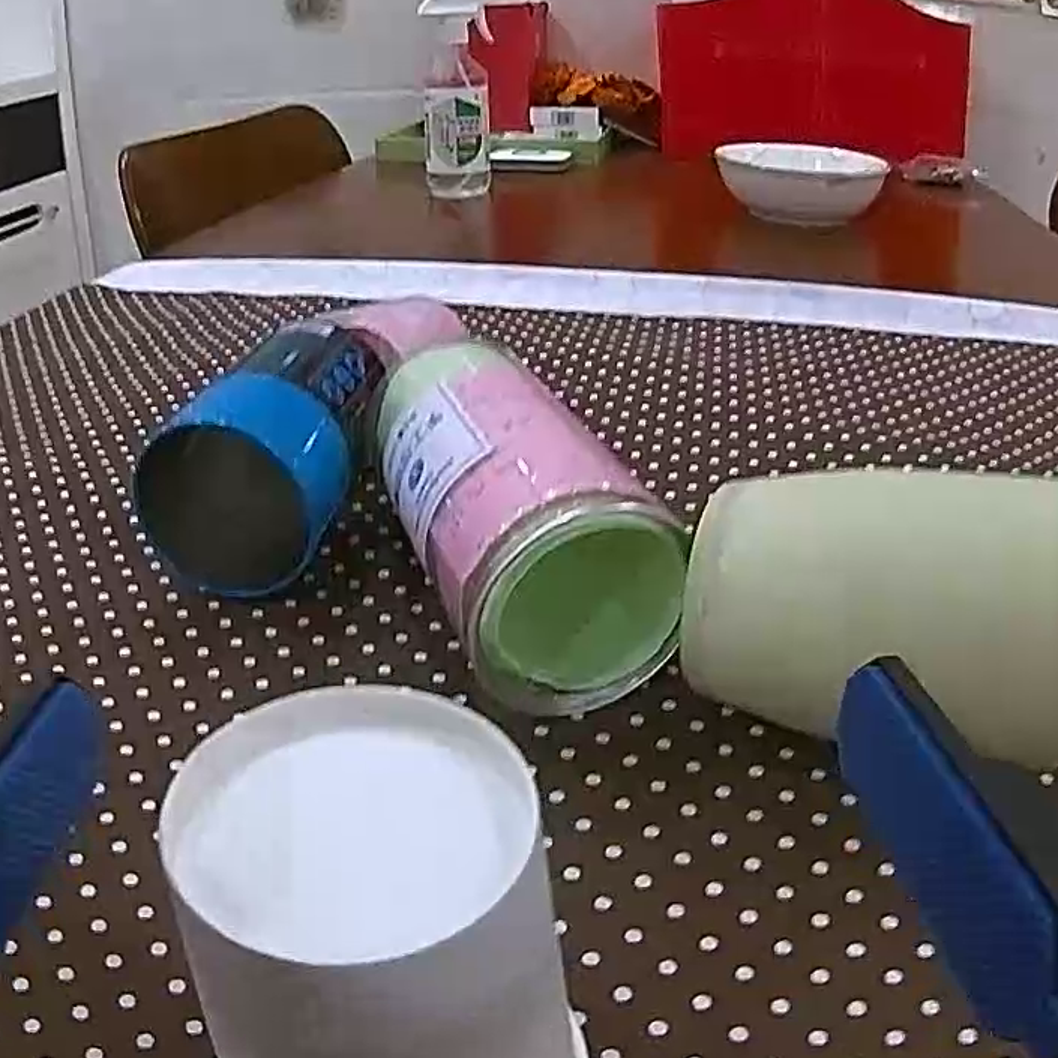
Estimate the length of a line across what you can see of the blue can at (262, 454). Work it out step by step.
Actual size ≈ 6.4 cm
Edge pixels: (203, 389), (332, 531)
Size in pixels = √((332 - 203)² + (531 - 389)²) = 192 px
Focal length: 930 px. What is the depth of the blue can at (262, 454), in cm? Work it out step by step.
Depth = focal length × actual size / size in pixels = 930 × 6.4 / 192 = 31.0 cm
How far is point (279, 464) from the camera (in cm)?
28.7
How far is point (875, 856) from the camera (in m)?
0.20
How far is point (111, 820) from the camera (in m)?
0.22
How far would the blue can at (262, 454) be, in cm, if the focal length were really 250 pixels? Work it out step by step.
Depth = focal length × actual size / size in pixels = 250 × 6.4 / 192 = 8.3 cm
